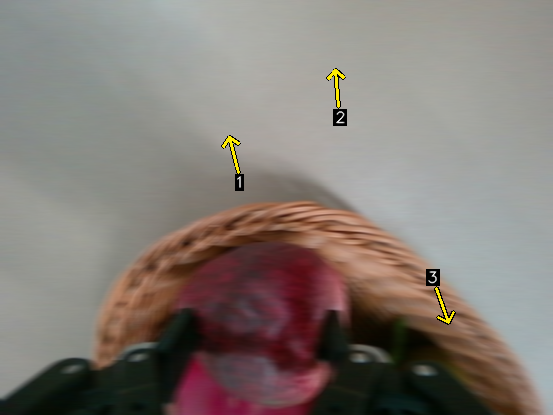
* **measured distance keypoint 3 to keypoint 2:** 7 in
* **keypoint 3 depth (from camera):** 9 in
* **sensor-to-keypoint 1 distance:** 10 in
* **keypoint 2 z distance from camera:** 9 in
